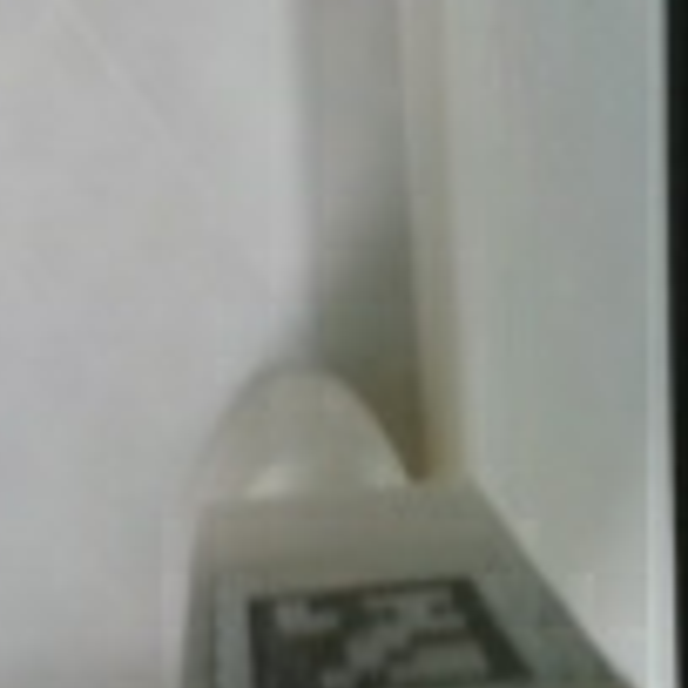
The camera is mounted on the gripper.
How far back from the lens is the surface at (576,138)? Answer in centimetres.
Roughly 12.8 centimetres.
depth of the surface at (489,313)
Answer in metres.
Looks like 0.128 metres.
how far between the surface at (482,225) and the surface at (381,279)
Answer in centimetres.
About 2.7 centimetres.
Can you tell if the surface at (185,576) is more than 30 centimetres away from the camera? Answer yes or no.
no
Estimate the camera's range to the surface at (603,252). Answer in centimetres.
Approximately 13.0 centimetres.
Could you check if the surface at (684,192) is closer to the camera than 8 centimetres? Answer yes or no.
no
